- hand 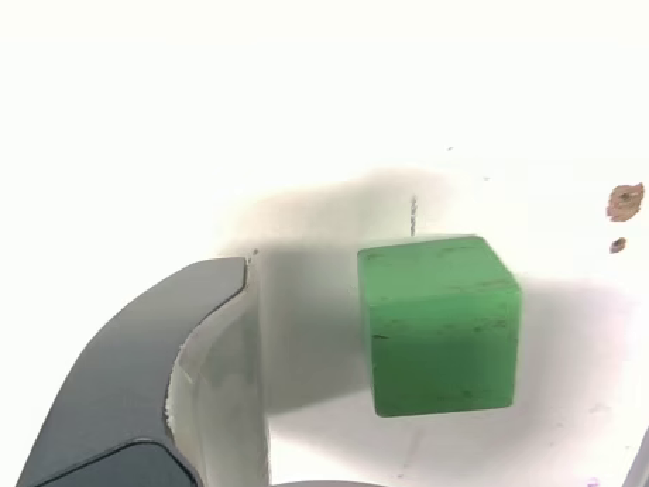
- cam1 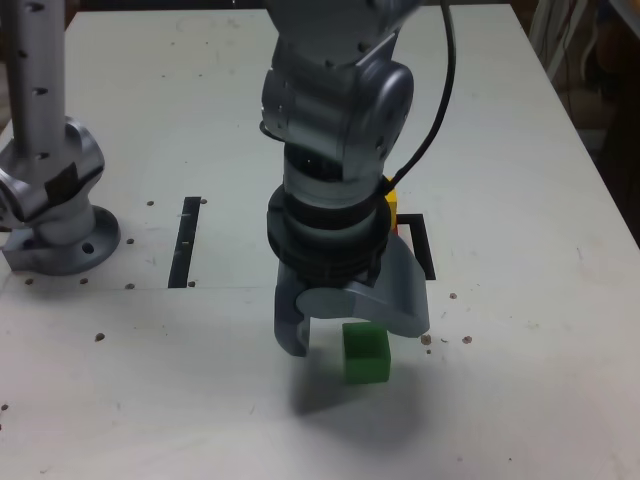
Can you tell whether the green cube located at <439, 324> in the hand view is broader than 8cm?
no

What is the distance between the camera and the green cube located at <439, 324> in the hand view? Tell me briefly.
Maybe 14.8cm.

